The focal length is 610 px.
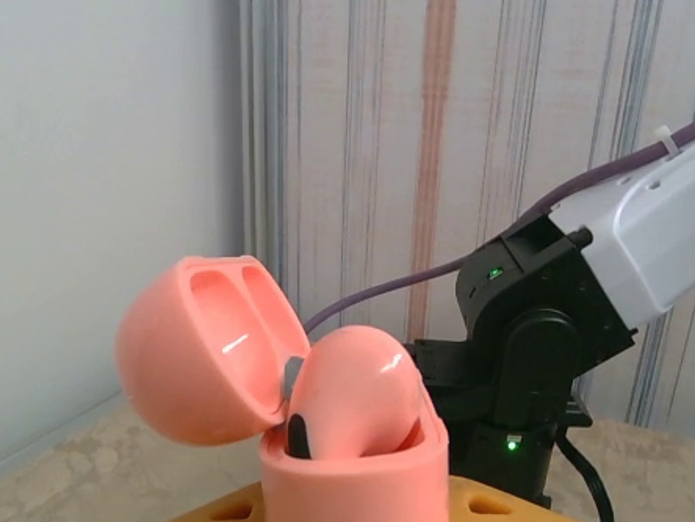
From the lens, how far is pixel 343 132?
0.83 metres

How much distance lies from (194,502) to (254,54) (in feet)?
1.90

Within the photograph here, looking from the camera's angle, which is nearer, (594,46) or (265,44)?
(594,46)

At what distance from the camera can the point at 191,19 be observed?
2.650 feet

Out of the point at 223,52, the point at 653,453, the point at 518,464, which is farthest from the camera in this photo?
the point at 223,52

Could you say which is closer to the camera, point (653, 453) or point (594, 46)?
point (653, 453)

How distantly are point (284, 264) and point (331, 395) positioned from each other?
860 millimetres

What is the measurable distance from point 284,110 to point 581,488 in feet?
1.98

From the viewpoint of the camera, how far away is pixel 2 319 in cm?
64.5

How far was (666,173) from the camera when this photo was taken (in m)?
0.27

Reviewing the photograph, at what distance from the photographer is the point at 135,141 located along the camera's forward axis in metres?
0.76

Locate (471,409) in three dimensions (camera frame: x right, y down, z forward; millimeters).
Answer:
(61, 73, 295)

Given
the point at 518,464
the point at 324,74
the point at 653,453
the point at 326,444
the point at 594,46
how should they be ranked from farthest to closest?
the point at 324,74 → the point at 594,46 → the point at 653,453 → the point at 518,464 → the point at 326,444

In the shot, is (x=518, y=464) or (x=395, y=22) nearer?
(x=518, y=464)

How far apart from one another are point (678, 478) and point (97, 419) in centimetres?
60.2

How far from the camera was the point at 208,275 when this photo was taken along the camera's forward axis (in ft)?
0.27

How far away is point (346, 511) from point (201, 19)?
0.86m

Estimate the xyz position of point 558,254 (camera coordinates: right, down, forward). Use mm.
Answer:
(92, -3, 265)

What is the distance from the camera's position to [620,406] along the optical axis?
74.4 centimetres

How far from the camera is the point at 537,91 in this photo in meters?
0.71

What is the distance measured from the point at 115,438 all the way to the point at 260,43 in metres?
0.54

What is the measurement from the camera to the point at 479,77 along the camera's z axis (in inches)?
28.79

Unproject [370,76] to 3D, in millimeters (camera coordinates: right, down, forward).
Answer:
(29, -237, 793)
